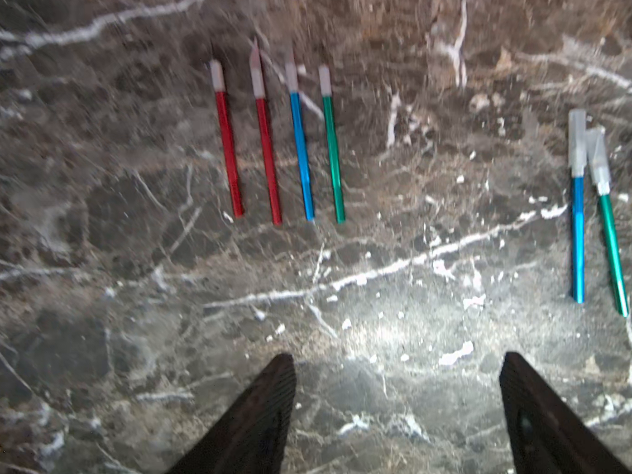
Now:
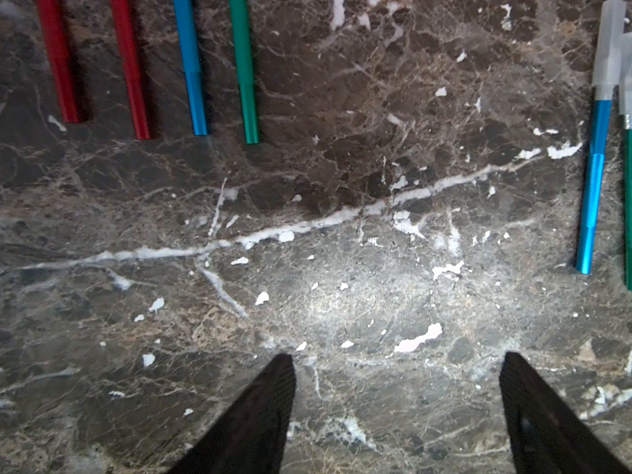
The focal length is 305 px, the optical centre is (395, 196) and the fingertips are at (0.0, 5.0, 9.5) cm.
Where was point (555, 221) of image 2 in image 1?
[553, 262]
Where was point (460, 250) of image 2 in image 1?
[482, 287]
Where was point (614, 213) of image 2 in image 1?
[599, 255]
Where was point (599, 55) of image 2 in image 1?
[570, 146]
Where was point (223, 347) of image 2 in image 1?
[321, 358]
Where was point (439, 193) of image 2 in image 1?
[464, 246]
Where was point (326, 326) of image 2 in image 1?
[389, 343]
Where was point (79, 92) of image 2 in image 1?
[241, 198]
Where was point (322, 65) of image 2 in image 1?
[381, 169]
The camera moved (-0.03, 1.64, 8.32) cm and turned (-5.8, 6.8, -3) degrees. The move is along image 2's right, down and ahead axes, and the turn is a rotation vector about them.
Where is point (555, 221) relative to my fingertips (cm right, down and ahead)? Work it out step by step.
In image 1: (553, 262)
Lens distortion: small
Corrected for the turn = (553, 262) rotated by (5.8, -6.8, 3) degrees = (505, 234)
Disparity in x = 505 - 555 = -50 px
Pixels from centre = 505 - 395 = 110 px
Depth = (focal length * move right - pixels from centre * move ahead) / disparity = (305 * (-0.03) - 110 * 8.32) / (-50) = (-9.15 - 915.2) / (-50) = -924.35 / (-50) = 18.5 cm
Right of the camera: about 9.8 cm
Down from the camera: about 1.4 cm
From the fingertips = (right, down, depth) - fingertips = (9.8, 1.4, 18.5) - (0.0, 5.0, 9.5) = (9.8, -3.6, 9.0) cm
Is that point where the fingertips would close? no
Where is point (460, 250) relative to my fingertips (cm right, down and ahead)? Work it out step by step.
In image 1: (482, 287)
Lens distortion: small
Corrected for the turn = (482, 287) rotated by (5.8, -6.8, 3) degrees = (439, 256)
Disparity in x = 439 - 460 = -21 px
Pixels from centre = 439 - 395 = 44 px
Depth = (focal length * move right - pixels from centre * move ahead) / disparity = (305 * (-0.03) - 44 * 8.32) / (-21) = (-9.15 - 366.08) / (-21) = -375.23 / (-21) = 17.9 cm
Right of the camera: about 3.8 cm
Down from the camera: about 2.9 cm
From the fingertips = (right, down, depth) - fingertips = (3.8, 2.9, 17.9) - (0.0, 5.0, 9.5) = (3.8, -2.1, 8.4) cm
Is that point where the fingertips would close? no
